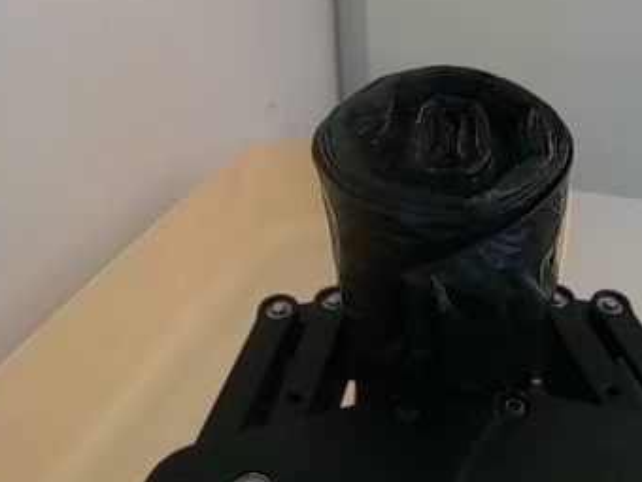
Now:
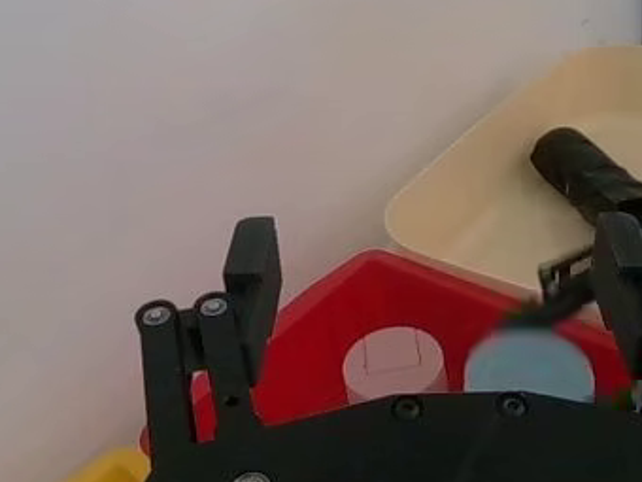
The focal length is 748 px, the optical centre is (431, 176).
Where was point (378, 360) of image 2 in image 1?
out of view
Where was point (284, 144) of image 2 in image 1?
out of view
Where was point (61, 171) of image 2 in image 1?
out of view
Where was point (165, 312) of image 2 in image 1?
on the gripper
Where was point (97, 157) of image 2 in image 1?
out of view
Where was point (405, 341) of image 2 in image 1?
out of view
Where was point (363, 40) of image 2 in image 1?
out of view
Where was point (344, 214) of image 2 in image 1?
out of view
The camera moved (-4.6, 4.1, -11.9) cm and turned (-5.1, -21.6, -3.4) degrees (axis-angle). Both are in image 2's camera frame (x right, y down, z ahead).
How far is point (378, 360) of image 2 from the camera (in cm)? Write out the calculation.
Same point in image 1: out of view, so can't triangulate
Depth by eye: about 36.3 cm
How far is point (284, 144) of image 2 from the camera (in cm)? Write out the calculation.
Same point in image 1: out of view, so can't triangulate
Depth by eye: about 49.6 cm
